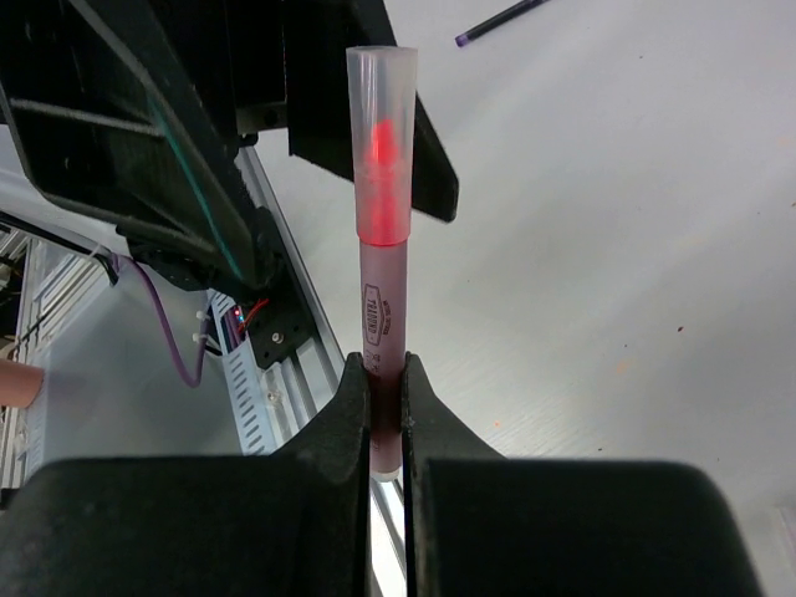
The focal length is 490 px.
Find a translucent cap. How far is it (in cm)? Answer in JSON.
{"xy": [382, 74], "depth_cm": 8.7}
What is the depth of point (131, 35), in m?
0.09
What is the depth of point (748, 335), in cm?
25.9
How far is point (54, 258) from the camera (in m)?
0.91
